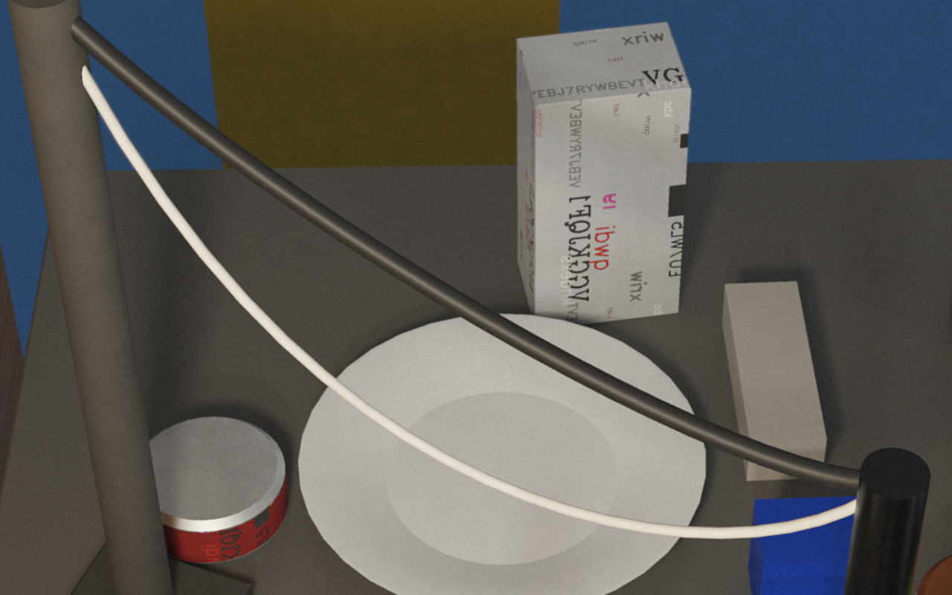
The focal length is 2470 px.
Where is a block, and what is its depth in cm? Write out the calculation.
Position in the image: (772, 372)
Edge pixels: (731, 379), (812, 367)
Size in pixels = sqrt((812 - 731)**2 + (379 - 367)**2) = 82 px
Actual size ~ 4.7 cm
Distance = focal length * actual size / size in pixels = 2470 * 4.7 / 82 = 141.6 cm
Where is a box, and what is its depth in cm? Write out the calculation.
Position in the image: (602, 172)
Edge pixels: (518, 173), (686, 173)
Size in pixels = 686 - 518 = 168 px
Actual size ~ 10.1 cm
Distance = focal length * actual size / size in pixels = 2470 * 10.1 / 168 = 148.5 cm
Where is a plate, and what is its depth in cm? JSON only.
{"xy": [509, 438], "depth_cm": 141.5}
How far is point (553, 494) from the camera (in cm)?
138.3
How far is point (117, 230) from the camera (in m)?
1.553
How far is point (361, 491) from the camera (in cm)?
138.0
